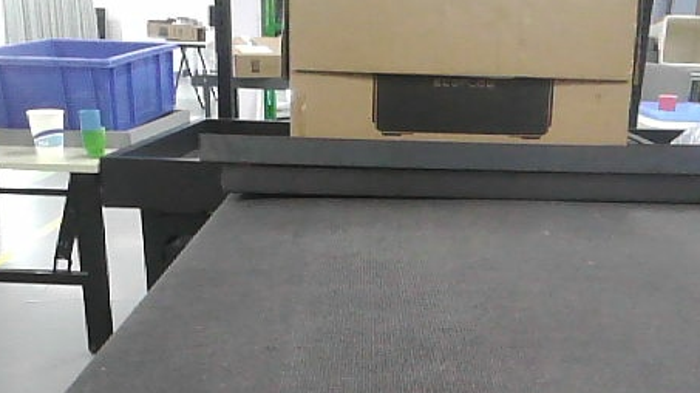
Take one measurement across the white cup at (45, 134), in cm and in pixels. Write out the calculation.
Physical span ≈ 8.9 cm
Endpoints: (45, 109), (45, 157)
Span in the image = 157 - 109 = 48 px
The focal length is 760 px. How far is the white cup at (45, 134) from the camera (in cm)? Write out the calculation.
Depth = focal length * physical span / span in the image = 760 * 8.9 / 48 = 140.9 cm
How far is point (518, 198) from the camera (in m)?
1.026
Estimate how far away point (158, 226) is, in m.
1.475
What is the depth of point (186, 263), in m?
0.749
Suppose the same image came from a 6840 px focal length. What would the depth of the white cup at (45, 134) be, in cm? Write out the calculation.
Depth = focal length * physical span / span in the image = 6840 * 8.9 / 48 = 1268.2 cm
